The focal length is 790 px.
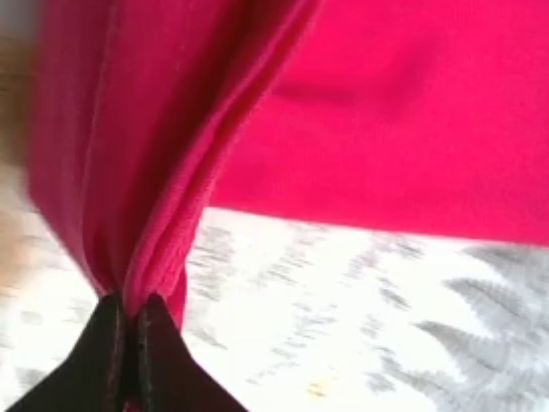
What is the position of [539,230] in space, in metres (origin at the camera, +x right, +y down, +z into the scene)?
(0.095, 0.009, 0.306)

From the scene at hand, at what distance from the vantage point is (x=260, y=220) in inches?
10.04

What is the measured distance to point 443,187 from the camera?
0.28 m

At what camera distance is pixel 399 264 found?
0.29 m

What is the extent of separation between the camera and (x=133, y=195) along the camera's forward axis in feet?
0.49

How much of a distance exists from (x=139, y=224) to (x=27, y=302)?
9.8 cm

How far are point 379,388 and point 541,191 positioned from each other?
3.61 inches

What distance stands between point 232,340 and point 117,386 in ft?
0.56

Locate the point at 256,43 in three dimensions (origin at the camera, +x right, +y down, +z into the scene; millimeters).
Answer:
(-4, -34, 166)

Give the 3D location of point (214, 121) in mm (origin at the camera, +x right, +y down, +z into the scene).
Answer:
(-12, -17, 157)

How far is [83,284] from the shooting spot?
0.23 m

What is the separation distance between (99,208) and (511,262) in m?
0.20

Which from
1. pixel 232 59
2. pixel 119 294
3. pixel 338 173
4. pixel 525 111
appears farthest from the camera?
pixel 525 111

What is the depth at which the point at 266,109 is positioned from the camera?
233 mm

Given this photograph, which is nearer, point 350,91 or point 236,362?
point 350,91

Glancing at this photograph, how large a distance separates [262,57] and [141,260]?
2.01 inches

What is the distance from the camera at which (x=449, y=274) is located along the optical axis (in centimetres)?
30.0

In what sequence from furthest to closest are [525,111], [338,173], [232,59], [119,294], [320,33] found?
[525,111] → [338,173] → [320,33] → [232,59] → [119,294]

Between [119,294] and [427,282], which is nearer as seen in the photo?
[119,294]

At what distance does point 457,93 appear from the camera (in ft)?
0.87

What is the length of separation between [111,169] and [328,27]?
107 mm

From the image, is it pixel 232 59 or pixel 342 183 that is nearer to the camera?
pixel 232 59

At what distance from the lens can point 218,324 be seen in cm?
26.1
